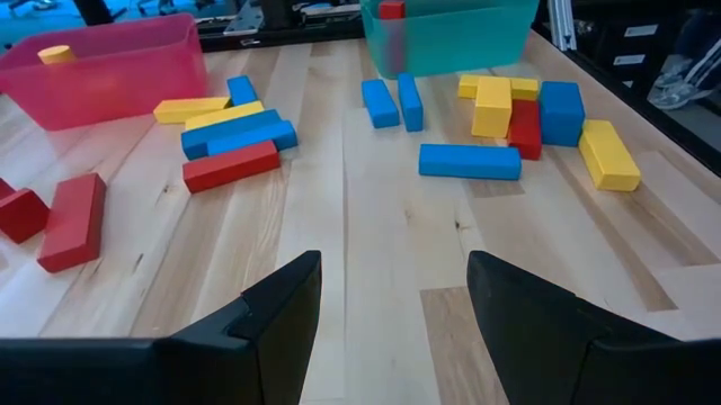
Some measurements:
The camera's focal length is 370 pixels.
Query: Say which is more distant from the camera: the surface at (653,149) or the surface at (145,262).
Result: surface at (653,149)
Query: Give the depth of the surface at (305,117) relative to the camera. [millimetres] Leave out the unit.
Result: 370
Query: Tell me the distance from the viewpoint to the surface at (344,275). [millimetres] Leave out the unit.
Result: 222
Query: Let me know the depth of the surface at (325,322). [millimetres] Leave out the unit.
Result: 199
